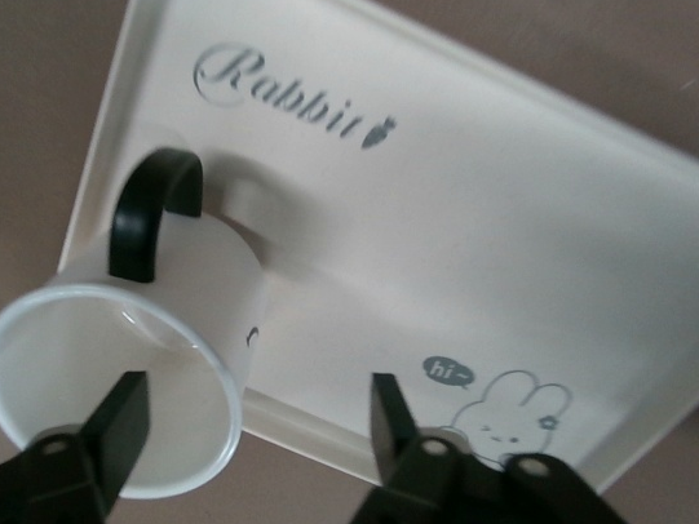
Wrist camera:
<question>whats the distance gripper tips -> the cup at (203, 287)
[meters] Return JSON.</question>
<answer>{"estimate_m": 0.047}</answer>
